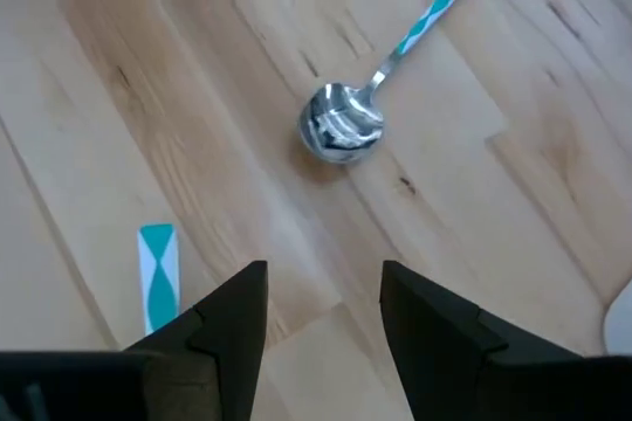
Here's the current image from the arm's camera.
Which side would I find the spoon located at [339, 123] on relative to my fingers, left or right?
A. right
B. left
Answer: A
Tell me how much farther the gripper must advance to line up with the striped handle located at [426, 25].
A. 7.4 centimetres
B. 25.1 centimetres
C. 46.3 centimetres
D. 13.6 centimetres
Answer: D
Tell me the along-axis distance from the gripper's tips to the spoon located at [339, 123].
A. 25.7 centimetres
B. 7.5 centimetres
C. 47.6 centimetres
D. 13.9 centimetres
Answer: B
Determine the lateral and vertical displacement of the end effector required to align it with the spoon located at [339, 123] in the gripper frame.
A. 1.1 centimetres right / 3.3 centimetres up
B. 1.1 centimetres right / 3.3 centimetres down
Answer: A
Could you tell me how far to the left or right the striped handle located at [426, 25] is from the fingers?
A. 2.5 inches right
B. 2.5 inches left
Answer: A
